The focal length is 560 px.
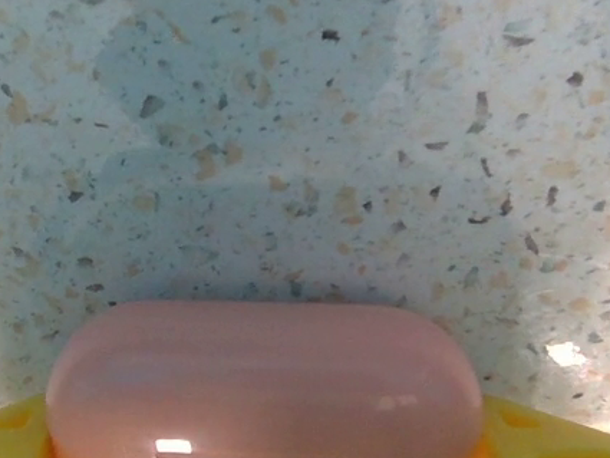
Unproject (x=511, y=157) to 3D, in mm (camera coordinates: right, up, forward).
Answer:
(28, 10, 80)

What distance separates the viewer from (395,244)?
0.276 ft

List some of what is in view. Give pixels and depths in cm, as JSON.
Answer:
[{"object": "pink case", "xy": [263, 425], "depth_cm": 7.0}]

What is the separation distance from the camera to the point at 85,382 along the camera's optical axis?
0.07m

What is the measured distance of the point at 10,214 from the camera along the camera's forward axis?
3.14 inches

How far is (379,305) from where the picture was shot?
0.287 ft

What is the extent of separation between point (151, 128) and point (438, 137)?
4.0 cm

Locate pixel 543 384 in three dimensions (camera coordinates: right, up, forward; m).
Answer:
(0.038, -0.025, 0.094)

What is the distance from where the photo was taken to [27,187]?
0.08 meters

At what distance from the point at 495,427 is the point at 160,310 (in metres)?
0.05

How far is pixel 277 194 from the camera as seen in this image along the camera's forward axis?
8.0 cm

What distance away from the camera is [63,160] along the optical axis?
0.253ft

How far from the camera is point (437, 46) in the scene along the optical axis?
7.4 centimetres

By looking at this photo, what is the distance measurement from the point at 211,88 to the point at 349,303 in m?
0.04
